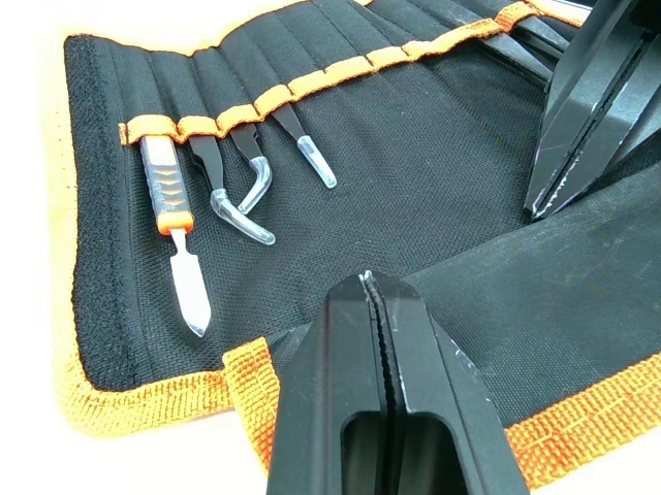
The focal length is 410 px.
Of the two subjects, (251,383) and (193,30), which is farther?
(193,30)

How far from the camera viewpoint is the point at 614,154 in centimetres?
10.6

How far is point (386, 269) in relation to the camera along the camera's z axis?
0.362 ft

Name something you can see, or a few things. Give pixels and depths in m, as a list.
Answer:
- orange-handled blade (175, 238): 0.115 m

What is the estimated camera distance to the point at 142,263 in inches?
4.36

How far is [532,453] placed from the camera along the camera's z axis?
78mm

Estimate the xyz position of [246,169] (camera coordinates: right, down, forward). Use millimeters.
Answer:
(-27, -25, 133)

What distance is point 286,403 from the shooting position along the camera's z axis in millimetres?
62

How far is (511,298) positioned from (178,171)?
0.335 feet

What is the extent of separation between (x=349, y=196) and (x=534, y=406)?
0.238 feet

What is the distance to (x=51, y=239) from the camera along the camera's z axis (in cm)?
11.3

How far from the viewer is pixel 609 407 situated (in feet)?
0.271

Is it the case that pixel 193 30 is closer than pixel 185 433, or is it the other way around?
pixel 185 433

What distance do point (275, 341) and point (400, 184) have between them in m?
0.061

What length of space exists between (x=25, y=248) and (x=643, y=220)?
0.171 metres

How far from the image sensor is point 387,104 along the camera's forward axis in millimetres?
143

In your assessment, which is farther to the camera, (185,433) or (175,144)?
(175,144)

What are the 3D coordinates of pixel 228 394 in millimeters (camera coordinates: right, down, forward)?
(-23, 33, 91)
